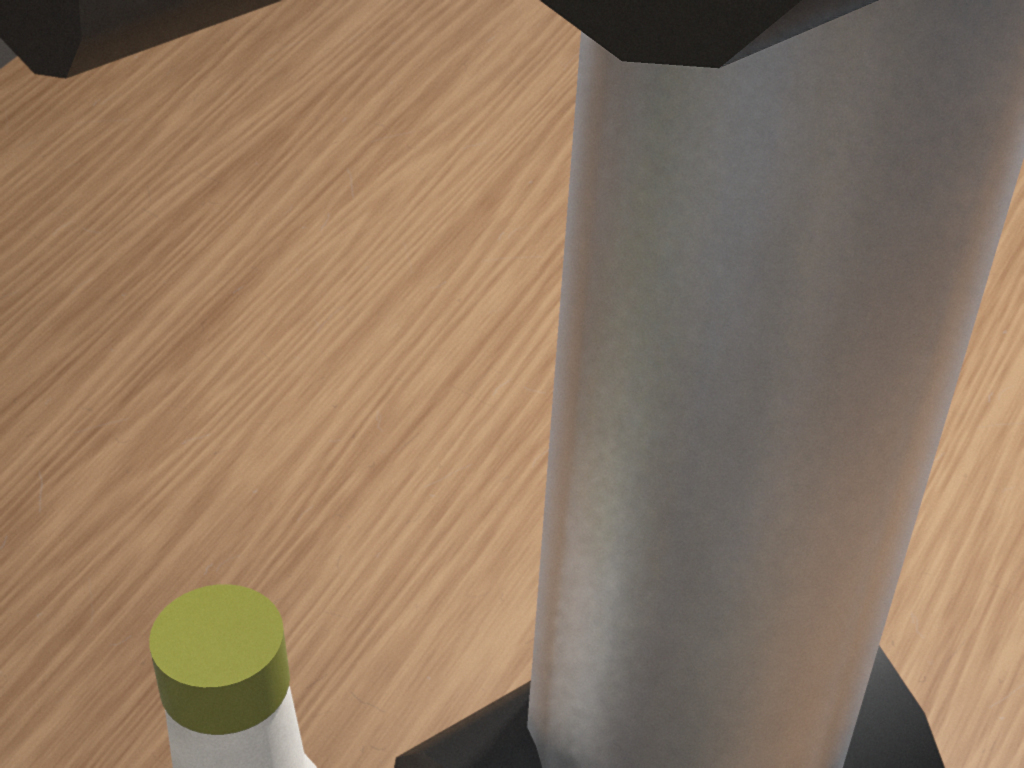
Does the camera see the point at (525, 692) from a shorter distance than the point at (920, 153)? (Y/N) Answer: N
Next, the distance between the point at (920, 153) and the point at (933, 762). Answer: approximately 24.3 cm
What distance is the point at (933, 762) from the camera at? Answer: approximately 50.2 cm
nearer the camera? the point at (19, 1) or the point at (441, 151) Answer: the point at (19, 1)
